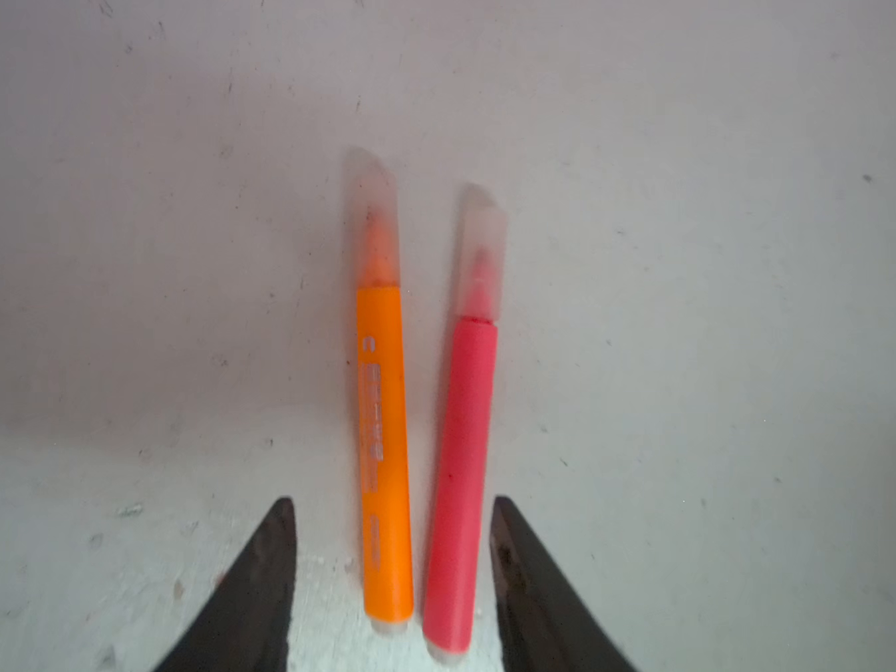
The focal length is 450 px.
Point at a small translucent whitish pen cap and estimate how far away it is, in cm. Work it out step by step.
Position in the image: (479, 289)
Opposite edges: (476, 319), (486, 193)
Size in pixels = √((486 - 476)² + (319 - 193)²) = 126 px
Real size ≈ 4.5 cm
Distance from the camera = focal length · real size / size in pixels = 450 · 4.5 / 126 = 16.1 cm
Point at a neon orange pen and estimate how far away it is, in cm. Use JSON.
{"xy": [382, 386], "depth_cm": 14.2}
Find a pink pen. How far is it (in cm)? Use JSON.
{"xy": [465, 428], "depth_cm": 14.7}
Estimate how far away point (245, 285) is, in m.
0.15
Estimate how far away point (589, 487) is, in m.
0.16
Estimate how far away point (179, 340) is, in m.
0.14
